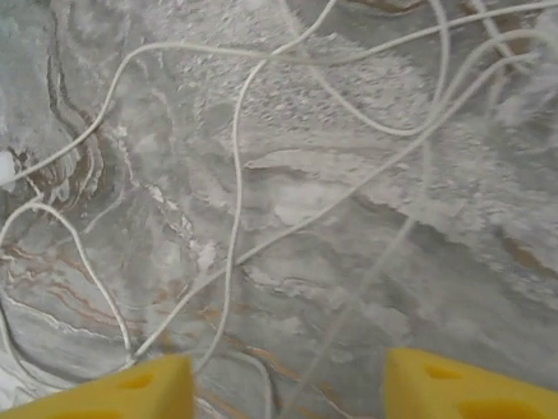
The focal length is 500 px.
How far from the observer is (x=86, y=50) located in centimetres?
21.3

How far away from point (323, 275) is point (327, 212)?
0.064ft

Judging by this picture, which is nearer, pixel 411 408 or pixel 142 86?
pixel 411 408

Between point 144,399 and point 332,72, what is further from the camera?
point 332,72

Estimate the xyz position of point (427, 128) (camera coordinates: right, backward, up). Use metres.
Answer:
(0.046, -0.155, 0.025)

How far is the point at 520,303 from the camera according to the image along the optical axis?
13.0 centimetres

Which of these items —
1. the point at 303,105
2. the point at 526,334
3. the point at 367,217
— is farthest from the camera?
the point at 303,105

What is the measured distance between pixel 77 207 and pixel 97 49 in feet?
0.24

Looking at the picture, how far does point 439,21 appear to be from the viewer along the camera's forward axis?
0.17 meters

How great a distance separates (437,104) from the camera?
0.16 m

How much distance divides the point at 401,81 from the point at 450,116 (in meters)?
0.02

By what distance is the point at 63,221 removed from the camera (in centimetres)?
18.4

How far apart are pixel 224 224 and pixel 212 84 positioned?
0.186 ft

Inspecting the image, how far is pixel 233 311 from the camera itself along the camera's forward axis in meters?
0.15

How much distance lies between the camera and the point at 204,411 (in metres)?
0.14

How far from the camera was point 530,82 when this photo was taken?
5.90 inches

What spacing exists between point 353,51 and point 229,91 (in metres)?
0.05

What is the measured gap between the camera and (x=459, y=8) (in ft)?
0.55

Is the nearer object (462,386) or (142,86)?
(462,386)

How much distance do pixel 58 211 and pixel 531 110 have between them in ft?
0.54

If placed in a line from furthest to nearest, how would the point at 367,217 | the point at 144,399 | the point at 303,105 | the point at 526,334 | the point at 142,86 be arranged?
the point at 142,86 > the point at 303,105 > the point at 367,217 > the point at 526,334 > the point at 144,399

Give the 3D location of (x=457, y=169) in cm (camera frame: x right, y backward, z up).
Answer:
(5.3, -14.7, 1.2)

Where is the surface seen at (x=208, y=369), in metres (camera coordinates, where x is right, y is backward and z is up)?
(-0.021, -0.149, -0.047)
